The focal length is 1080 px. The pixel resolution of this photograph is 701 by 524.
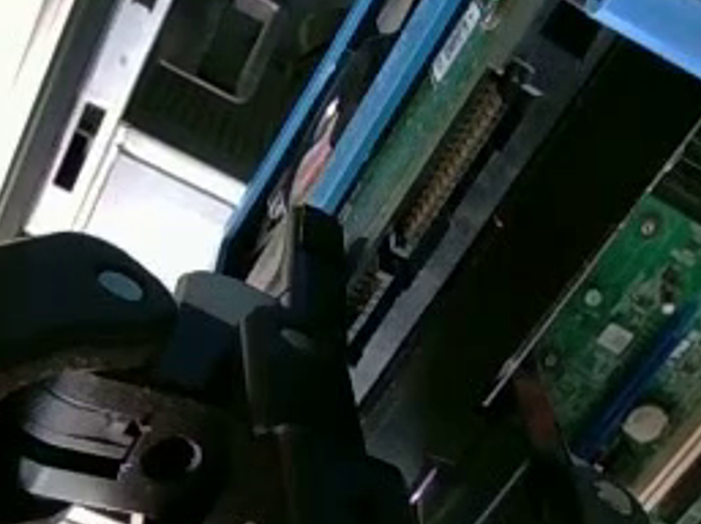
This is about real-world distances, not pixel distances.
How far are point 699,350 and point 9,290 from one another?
1.449 ft

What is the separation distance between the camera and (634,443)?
514 millimetres

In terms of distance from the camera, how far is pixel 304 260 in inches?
5.41

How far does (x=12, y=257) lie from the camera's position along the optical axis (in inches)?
4.11

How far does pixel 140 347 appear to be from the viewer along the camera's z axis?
0.106m

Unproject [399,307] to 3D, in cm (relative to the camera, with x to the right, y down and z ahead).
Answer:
(0.6, 0.6, 13.9)

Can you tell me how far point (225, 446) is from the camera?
109 millimetres

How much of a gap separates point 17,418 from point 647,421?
17.43 inches

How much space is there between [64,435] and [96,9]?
0.651ft

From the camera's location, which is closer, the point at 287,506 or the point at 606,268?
the point at 287,506

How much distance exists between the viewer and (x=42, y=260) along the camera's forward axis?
0.350 ft

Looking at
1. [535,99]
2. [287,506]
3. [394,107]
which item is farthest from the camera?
[394,107]

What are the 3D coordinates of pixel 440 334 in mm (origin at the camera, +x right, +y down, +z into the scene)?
(11, 9, 137)

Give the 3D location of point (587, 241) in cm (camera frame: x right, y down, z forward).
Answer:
(2.9, -0.2, 13.6)

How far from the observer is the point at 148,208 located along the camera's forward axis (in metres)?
0.317

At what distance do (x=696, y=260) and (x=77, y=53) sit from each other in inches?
11.73

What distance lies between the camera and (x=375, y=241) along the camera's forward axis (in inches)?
5.70

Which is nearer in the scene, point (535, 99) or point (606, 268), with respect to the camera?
point (535, 99)

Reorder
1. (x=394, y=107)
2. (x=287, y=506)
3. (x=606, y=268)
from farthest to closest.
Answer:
(x=606, y=268) > (x=394, y=107) > (x=287, y=506)

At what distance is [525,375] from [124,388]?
0.063 m

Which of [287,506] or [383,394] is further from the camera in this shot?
[383,394]

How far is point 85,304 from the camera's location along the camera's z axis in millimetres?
104

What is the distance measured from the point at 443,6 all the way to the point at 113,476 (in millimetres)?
87
